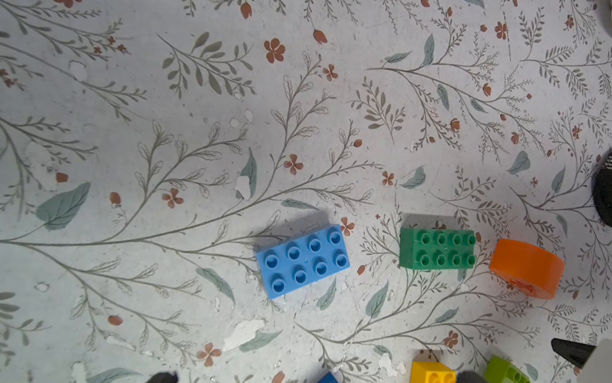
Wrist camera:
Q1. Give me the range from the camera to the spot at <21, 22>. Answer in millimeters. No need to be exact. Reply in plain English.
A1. 195 mm or so.

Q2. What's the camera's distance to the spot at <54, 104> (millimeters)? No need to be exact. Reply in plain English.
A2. It's 196 mm away.

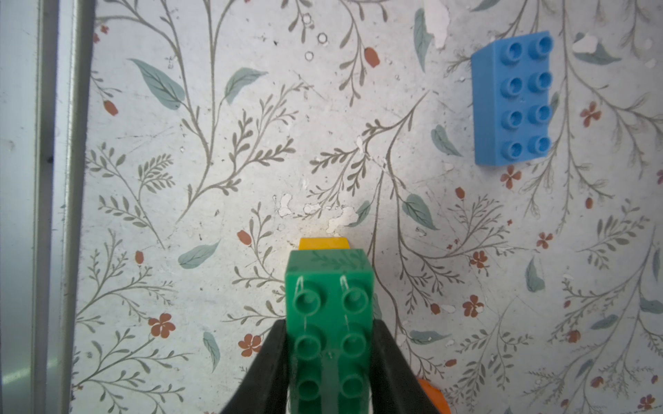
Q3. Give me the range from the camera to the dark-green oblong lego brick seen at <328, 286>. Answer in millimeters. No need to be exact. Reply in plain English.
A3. 79 mm or so.

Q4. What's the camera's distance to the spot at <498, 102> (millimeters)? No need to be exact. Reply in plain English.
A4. It's 133 mm away.

